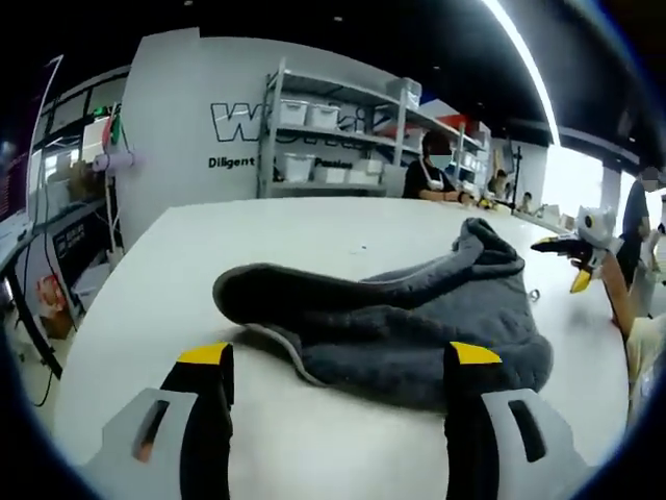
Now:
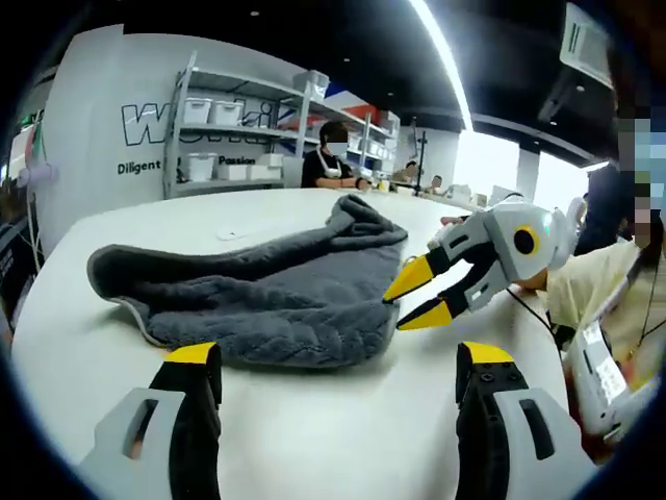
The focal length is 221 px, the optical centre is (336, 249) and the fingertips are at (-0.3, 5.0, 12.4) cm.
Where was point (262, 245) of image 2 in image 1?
[414, 270]
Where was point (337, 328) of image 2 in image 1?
[517, 370]
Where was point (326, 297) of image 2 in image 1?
[484, 333]
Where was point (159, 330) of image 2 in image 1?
[323, 370]
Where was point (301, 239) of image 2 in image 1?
[451, 266]
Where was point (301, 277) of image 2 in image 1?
[452, 308]
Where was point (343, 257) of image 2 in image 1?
[481, 287]
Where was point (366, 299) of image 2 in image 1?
[516, 336]
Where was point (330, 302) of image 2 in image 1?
[494, 340]
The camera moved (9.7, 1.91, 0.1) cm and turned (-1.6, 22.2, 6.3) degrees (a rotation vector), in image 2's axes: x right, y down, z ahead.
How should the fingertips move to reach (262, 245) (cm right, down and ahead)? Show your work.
Same point in image 1: (414, 270)
Lens distortion: too large to triangulate
Estimated depth ≈ 27.8 cm
Right of the camera ≈ -9.7 cm
Down from the camera ≈ -0.6 cm
Offset = (right, down, depth) - fingertips = (-9.7, -0.6, 27.8) - (-0.3, 5.0, 12.4) = (-9.4, -5.6, 15.4) cm
Would closing now pinch that exact spot? no
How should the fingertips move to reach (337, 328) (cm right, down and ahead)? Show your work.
Same point in image 1: (517, 370)
Lens distortion: too large to triangulate
Estimated depth ≈ 15.7 cm
Right of the camera ≈ 0.1 cm
Down from the camera ≈ 5.9 cm
Offset = (right, down, depth) - fingertips = (0.1, 5.9, 15.7) - (-0.3, 5.0, 12.4) = (0.4, 0.9, 3.3) cm
Would closing now pinch that exact spot? no
